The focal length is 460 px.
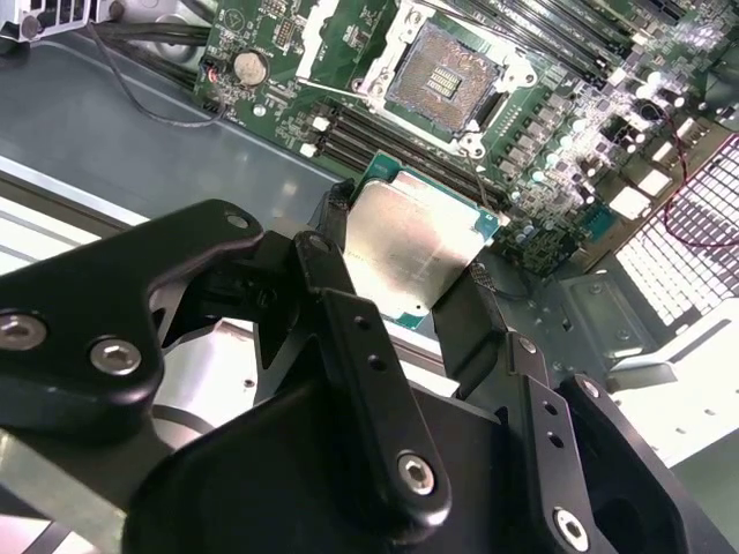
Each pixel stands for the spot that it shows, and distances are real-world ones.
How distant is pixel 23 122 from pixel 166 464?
225 mm

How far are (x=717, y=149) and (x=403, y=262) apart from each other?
0.818 ft

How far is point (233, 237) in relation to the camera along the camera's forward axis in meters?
0.102

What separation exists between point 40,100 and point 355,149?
0.181 m

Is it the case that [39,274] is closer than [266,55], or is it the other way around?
[39,274]

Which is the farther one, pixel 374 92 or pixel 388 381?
pixel 374 92

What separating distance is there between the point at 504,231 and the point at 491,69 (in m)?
0.122

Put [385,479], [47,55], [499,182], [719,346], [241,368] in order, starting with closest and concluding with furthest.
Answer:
[385,479] → [719,346] → [47,55] → [499,182] → [241,368]

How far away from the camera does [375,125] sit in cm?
31.0

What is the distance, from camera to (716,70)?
11.21 inches

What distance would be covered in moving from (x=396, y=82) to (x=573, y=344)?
0.199m

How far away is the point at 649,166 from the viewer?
0.984 feet

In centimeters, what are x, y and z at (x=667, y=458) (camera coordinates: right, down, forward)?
(37.3, 23.0, 56.1)

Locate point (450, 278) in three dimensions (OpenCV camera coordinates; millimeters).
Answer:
(28, 2, 154)

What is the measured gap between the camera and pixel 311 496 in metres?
0.062

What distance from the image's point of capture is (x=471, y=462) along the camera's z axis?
81 mm

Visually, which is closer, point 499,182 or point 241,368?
point 499,182

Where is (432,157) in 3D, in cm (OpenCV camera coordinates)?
(4.5, -8.1, 32.1)

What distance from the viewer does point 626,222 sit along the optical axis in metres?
0.324

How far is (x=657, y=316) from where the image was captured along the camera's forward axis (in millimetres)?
269

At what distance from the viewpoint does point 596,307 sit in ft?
0.963

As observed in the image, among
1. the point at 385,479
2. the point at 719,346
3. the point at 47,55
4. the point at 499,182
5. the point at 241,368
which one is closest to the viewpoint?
the point at 385,479

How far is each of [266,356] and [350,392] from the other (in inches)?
1.61
